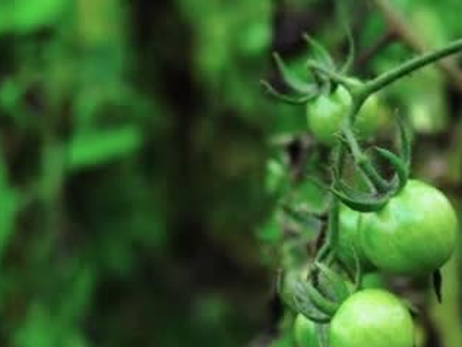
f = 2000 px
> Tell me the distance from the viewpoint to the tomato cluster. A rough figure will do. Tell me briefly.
Around 618 mm.
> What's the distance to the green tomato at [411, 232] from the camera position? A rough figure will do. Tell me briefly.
Roughly 600 mm.
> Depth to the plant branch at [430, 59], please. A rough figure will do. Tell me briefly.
616 mm, roughly.
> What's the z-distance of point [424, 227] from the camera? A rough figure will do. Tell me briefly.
Approximately 600 mm.
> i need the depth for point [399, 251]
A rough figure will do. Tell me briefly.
Its depth is about 604 mm.
